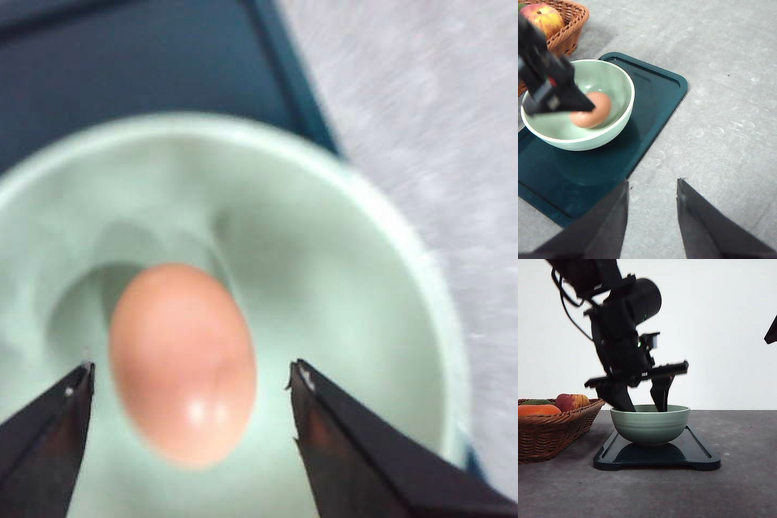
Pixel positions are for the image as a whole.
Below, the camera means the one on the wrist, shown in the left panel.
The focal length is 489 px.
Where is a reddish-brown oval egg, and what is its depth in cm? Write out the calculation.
Pixel: (183, 362)
Endpoints: (182, 265), (182, 465)
Span in the image = 465 - 265 = 200 px
Actual span ≈ 5.8 cm
Distance = focal length * actual span / span in the image = 489 * 5.8 / 200 = 14.2 cm
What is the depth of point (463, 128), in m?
0.204
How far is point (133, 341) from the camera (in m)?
0.143
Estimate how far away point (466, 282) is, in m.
0.197
